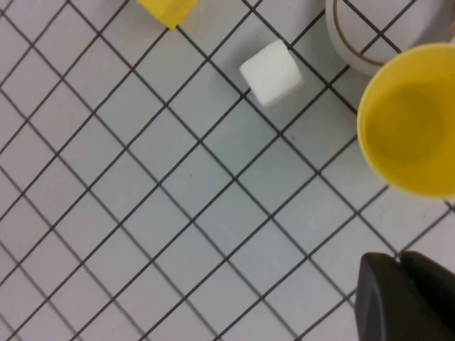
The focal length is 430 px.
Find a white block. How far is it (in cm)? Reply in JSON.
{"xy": [272, 74], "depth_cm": 29.8}
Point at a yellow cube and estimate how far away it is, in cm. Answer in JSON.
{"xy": [171, 12], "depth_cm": 31.7}
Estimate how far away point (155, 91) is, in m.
0.348
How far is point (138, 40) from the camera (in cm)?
35.0
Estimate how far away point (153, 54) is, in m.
0.348
